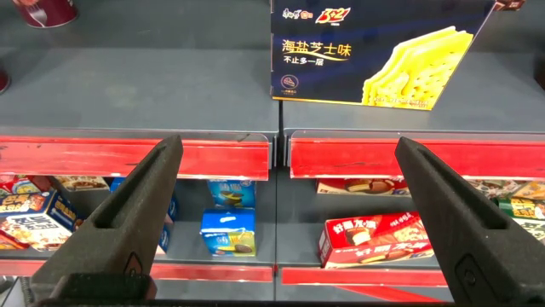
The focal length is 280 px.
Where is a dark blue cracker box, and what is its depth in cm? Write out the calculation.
Pixel: (227, 226)
Edges: (200, 232), (254, 232)
Apparent size = 254 − 200 = 54 px
Real size ≈ 9.6 cm
Distance from the camera = focal length × real size / apparent size = 280 × 9.6 / 54 = 49.8 cm
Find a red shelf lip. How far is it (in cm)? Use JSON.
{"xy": [233, 159], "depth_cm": 26.3}
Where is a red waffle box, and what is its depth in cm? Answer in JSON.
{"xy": [364, 240], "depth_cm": 50.4}
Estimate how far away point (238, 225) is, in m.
0.503
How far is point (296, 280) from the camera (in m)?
0.600
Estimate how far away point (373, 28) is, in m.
0.216
